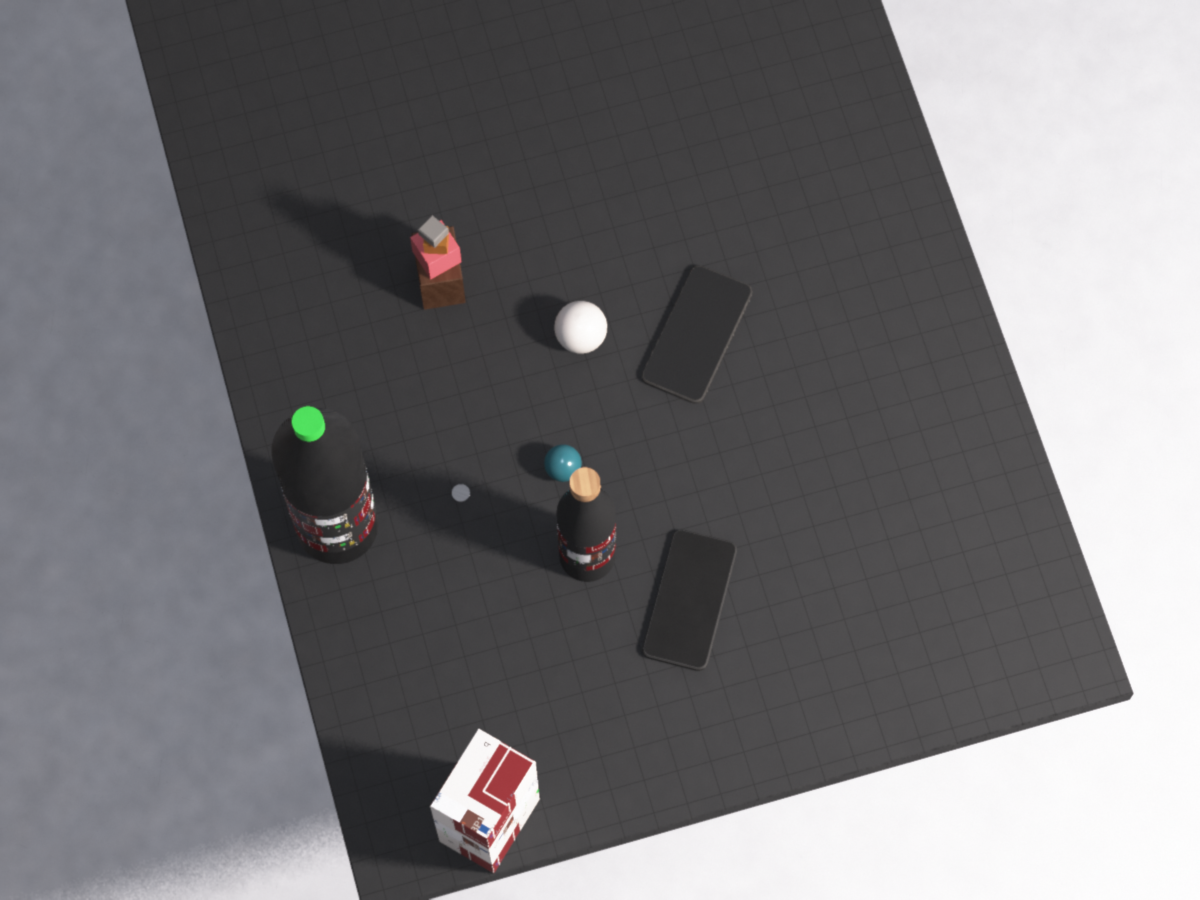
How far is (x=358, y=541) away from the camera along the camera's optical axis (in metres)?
3.011

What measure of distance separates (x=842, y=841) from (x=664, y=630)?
2.168 feet

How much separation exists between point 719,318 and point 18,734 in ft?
3.619

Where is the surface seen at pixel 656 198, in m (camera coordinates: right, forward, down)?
(0.063, 3.198, -0.280)

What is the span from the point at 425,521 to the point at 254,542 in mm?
683

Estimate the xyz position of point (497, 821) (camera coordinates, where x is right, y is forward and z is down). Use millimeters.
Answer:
(-100, 2792, 361)

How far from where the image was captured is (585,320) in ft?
10.126

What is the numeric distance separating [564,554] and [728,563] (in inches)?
7.10

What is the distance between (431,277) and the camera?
3.088 meters

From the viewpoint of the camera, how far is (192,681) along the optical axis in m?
3.635

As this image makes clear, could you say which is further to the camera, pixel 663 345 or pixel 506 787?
pixel 663 345

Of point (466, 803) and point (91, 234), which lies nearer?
point (466, 803)

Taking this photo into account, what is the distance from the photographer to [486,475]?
308.5 centimetres

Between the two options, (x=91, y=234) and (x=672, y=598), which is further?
(x=91, y=234)

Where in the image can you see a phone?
(696,334)

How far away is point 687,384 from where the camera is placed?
3.111 metres

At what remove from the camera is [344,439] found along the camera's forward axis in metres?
2.826

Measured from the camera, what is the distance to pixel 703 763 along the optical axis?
2974 mm
